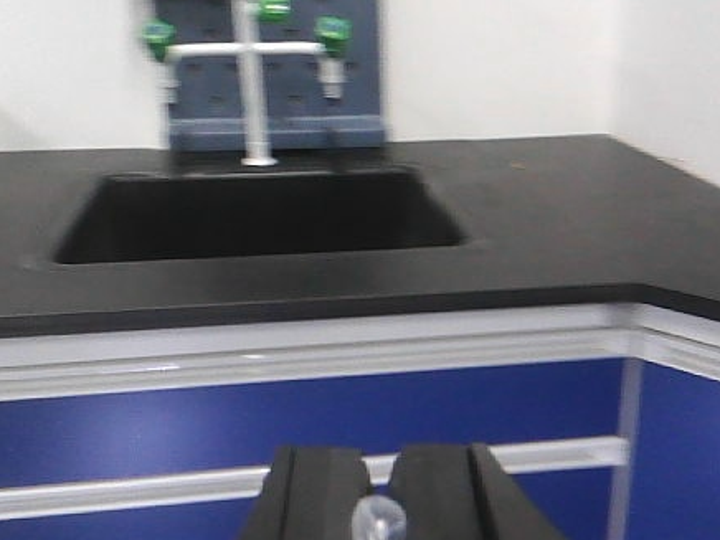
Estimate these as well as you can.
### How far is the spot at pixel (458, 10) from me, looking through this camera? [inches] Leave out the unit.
60.0

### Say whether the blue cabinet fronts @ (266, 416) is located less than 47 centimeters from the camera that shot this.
no

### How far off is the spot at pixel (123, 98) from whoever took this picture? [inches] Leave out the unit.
58.7

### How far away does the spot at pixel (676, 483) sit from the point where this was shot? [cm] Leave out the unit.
94.0

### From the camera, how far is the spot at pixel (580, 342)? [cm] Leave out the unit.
92.9

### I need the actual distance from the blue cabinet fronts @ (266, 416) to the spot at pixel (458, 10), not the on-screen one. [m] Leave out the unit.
0.937

